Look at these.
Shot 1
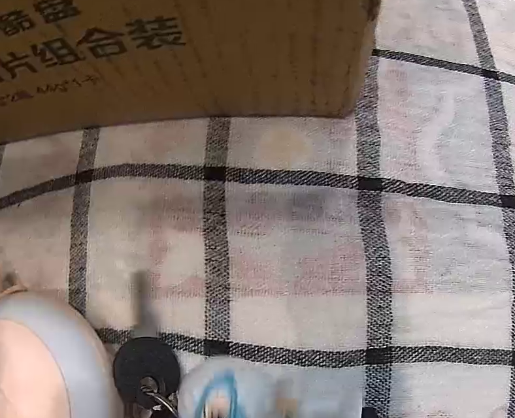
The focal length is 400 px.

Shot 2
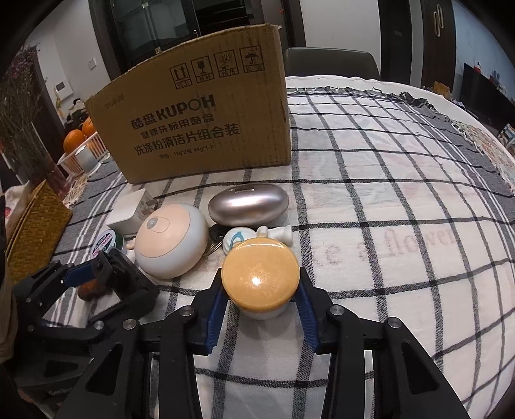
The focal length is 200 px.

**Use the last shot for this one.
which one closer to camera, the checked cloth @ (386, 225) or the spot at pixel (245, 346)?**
the spot at pixel (245, 346)

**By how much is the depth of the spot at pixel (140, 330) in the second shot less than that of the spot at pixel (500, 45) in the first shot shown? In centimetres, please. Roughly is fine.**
8 centimeters

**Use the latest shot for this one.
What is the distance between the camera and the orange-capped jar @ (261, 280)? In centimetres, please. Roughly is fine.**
10 centimeters

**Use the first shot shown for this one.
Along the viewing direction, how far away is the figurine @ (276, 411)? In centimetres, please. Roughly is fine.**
9 centimeters

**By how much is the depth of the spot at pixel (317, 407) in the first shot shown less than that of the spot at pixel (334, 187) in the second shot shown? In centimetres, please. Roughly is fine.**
9 centimeters

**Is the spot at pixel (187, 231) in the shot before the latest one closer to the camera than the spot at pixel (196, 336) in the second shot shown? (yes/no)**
no

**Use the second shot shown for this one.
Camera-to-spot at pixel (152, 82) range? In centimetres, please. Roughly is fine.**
13 centimeters

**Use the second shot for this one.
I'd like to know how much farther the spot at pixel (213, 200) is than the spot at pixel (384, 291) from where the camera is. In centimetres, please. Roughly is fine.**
4 centimeters

